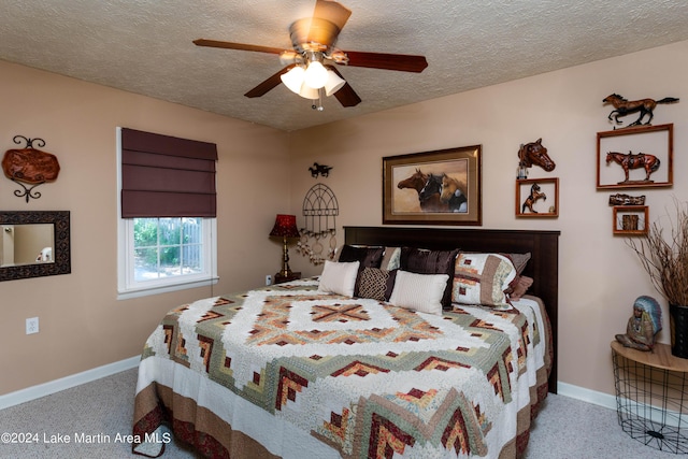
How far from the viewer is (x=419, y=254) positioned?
2752 mm

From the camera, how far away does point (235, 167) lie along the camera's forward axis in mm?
3998

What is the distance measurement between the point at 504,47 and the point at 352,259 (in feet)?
6.23

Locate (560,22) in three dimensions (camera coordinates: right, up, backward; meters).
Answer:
(1.23, 1.17, -2.01)

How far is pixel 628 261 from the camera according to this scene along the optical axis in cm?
242

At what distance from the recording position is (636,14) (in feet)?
6.34

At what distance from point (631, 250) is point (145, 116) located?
4038 mm

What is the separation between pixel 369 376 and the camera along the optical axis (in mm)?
1420

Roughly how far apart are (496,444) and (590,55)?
2510 mm

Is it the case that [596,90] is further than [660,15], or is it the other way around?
[596,90]

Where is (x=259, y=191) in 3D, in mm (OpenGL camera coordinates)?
(-1012, 451, -4250)

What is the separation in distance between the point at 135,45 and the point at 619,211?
3.41 meters

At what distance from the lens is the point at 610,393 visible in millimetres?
2506

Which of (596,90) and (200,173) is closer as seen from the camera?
(596,90)

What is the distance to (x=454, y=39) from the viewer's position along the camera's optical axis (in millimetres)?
2191

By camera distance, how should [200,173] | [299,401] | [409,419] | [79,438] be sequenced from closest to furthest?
[409,419], [299,401], [79,438], [200,173]

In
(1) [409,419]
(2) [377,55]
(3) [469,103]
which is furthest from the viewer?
(3) [469,103]

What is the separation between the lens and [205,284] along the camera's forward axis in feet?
12.3

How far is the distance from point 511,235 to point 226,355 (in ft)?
7.52

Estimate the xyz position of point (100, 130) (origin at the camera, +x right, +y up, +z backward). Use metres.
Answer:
(-2.05, 0.83, -2.99)

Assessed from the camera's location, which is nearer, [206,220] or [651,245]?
[651,245]

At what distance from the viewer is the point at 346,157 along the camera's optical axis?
4.00 m

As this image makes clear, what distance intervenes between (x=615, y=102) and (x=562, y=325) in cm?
162
